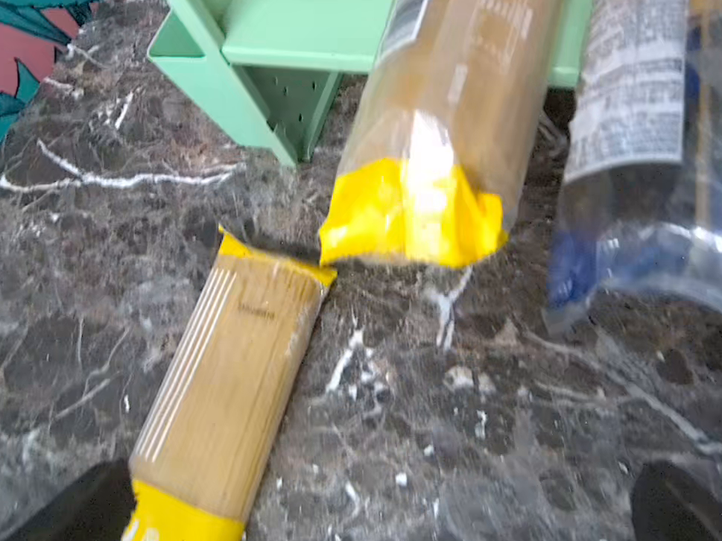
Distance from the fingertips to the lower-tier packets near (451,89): 4.6 inches.
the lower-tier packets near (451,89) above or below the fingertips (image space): Above.
